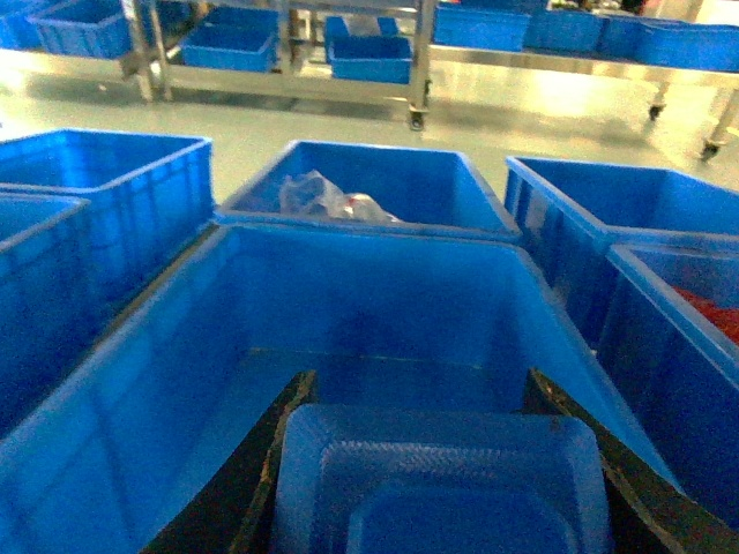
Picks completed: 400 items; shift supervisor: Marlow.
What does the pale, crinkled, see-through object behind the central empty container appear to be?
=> A plastic bag
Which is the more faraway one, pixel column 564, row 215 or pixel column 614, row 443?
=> pixel column 564, row 215
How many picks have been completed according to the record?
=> The record states that 400 items have been picked.
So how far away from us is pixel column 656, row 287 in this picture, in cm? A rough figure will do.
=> 42
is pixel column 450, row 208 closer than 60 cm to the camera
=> no
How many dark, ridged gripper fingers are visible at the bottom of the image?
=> Two dark, ridged gripper fingers are visible.
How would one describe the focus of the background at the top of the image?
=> Soft and slightly blurred
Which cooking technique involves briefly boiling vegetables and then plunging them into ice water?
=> Blanching
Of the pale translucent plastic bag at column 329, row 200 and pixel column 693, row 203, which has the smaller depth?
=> pale translucent plastic bag at column 329, row 200
